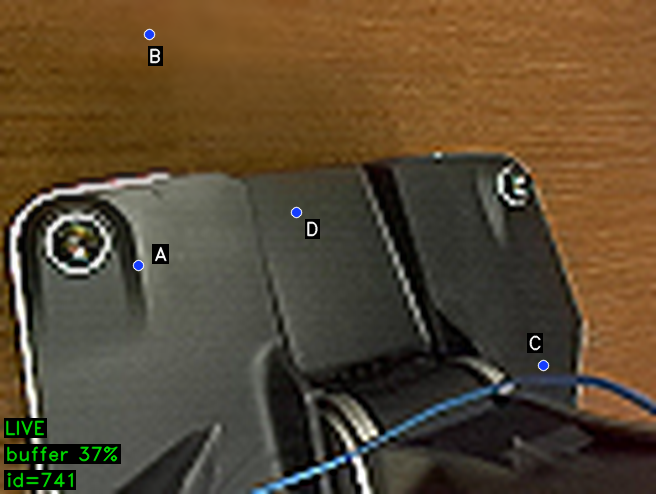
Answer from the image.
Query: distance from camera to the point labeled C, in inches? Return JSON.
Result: {"answer_in": 24.5}
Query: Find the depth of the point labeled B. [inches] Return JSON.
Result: {"answer_in": 30.5}
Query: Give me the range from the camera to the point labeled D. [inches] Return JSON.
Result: {"answer_in": 22.7}
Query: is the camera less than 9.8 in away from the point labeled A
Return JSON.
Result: {"answer": false}
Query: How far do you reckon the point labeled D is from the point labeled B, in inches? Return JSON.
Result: {"answer_in": 17.9}
